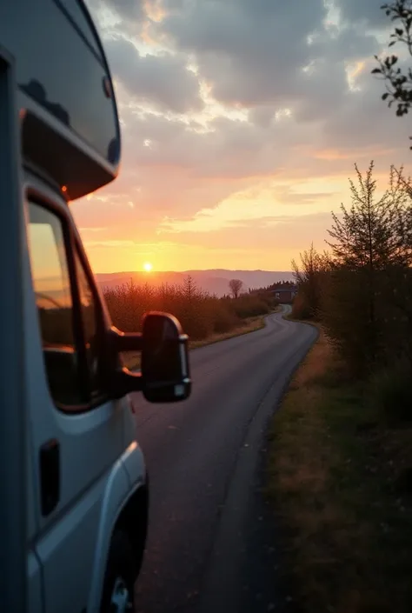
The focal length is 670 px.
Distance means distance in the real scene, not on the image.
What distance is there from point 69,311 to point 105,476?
0.70 metres

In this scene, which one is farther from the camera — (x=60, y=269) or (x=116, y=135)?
(x=116, y=135)

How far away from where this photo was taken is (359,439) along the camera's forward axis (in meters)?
9.23

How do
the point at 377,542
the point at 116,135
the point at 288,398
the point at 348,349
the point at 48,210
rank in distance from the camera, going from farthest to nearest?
the point at 348,349
the point at 288,398
the point at 377,542
the point at 116,135
the point at 48,210

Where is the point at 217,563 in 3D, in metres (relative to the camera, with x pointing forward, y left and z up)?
(4.91, -0.09, -1.88)

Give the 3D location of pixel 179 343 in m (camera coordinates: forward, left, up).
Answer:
(2.52, 0.10, -0.14)

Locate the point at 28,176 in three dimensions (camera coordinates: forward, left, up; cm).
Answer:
(209, 55, 41)

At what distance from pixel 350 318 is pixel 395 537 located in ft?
33.5

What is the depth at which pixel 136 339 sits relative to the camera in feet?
9.43

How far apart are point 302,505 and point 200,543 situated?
4.27 feet

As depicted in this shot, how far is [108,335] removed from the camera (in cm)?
294

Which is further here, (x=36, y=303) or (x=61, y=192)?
(x=61, y=192)

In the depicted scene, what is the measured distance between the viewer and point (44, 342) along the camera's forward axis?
2135mm

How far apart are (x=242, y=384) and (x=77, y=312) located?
42.8 feet

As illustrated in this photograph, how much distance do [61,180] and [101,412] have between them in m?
0.93

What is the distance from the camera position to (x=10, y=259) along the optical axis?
5.50 feet

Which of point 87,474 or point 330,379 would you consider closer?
point 87,474

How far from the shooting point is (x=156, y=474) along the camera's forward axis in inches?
292

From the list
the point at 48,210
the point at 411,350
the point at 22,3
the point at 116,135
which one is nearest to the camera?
the point at 22,3

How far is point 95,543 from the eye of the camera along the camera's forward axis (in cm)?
244

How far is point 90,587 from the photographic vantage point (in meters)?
2.34

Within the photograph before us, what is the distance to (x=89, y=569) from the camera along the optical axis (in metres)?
2.33

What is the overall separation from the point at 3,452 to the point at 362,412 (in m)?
10.0
